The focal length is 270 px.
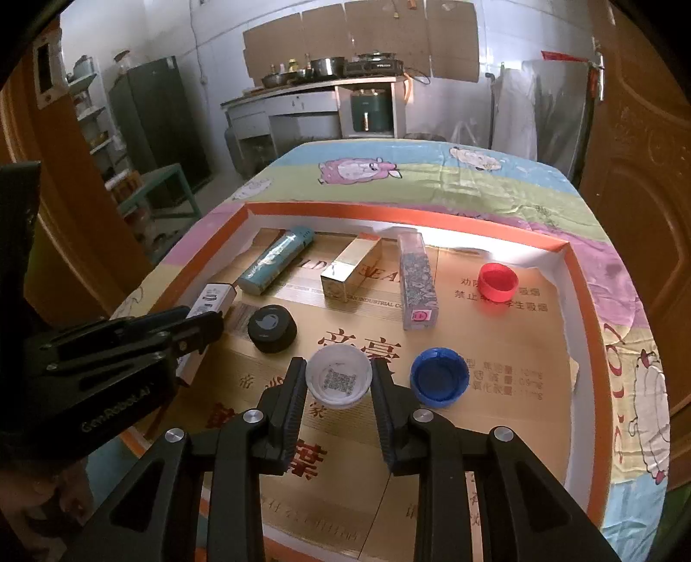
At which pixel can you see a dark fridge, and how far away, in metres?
(162, 116), 1.592 metres

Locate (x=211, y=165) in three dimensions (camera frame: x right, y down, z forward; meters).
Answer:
(-1.380, -1.390, 2.367)

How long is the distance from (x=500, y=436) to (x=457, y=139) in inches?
48.86

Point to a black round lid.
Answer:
(272, 328)

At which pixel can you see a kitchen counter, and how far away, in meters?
[310, 87], 1.181 meters

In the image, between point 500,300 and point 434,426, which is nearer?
point 434,426

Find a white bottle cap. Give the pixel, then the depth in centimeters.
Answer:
(338, 376), 12.3 centimeters

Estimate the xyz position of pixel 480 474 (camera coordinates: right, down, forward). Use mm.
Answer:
(45, 57, 63)

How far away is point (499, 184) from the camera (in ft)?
0.95

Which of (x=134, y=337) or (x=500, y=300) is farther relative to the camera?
(x=500, y=300)

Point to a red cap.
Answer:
(499,282)

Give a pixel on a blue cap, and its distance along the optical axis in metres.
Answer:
(439, 377), 0.126 metres

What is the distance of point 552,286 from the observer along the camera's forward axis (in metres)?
0.16

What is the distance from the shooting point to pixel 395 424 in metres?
0.08

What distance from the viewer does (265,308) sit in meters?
0.17

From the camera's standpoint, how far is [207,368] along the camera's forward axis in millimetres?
159

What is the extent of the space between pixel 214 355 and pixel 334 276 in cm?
9.8

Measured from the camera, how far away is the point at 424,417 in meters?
0.08

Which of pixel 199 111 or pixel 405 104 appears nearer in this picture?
pixel 405 104

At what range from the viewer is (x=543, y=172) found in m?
0.33

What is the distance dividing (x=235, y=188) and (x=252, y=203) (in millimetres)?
2127

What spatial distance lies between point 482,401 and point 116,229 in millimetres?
356

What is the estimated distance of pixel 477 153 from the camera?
0.37 metres
